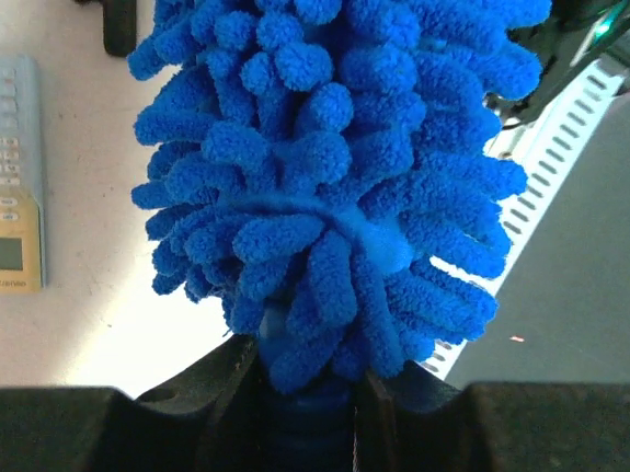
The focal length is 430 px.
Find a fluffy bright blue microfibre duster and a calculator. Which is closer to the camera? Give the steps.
Fluffy bright blue microfibre duster: pixel (322, 128), depth ≈ 8.1 cm
Calculator: pixel (2, 251), depth ≈ 29.5 cm
Compare the depths: 8.1 < 29.5
Answer: fluffy bright blue microfibre duster
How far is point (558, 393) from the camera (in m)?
0.034
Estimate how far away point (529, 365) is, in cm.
36.6
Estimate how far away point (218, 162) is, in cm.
8.5
